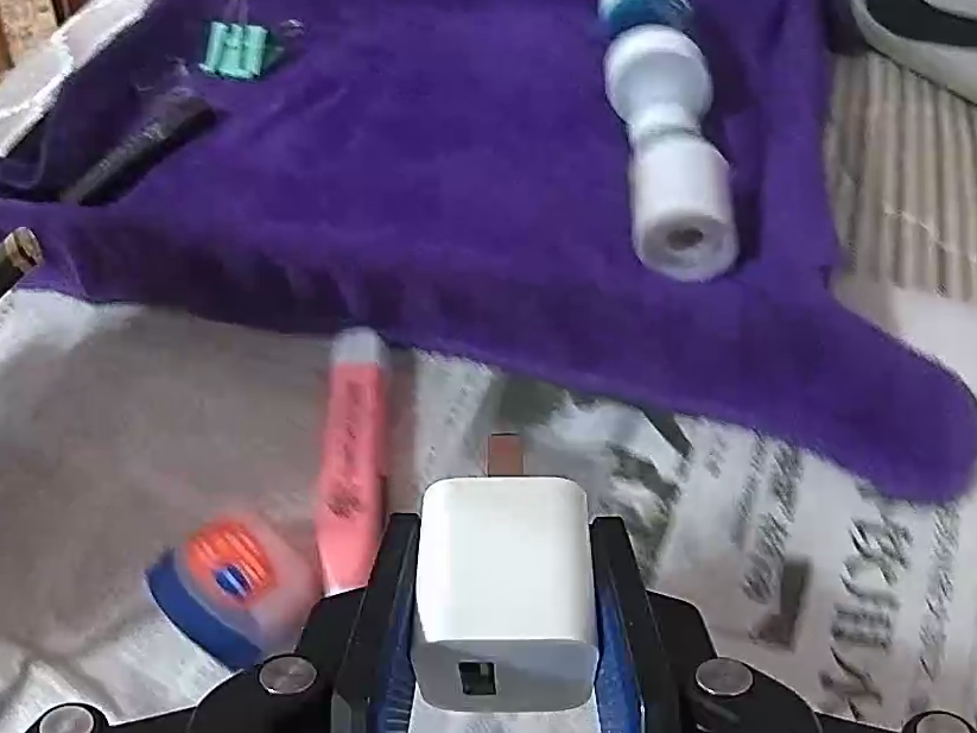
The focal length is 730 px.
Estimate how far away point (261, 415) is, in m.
0.21
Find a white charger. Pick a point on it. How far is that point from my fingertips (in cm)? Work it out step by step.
Where the fingertips would meet: at (513, 552), depth ≈ 12.9 cm
White charger: at (505, 595), depth ≈ 9.5 cm
Forward = object depth - fingertip depth = 9.5 - 12.9 = -3.4 cm
Right of the fingertips ≈ -0.1 cm
Down from the fingertips ≈ -0.3 cm
Total distance = √(forward² + right² + down²) = √((-3.4)² + (-0.1)² + (-0.3)²) = 3.4 cm
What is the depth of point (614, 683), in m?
0.08
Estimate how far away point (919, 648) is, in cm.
13.7
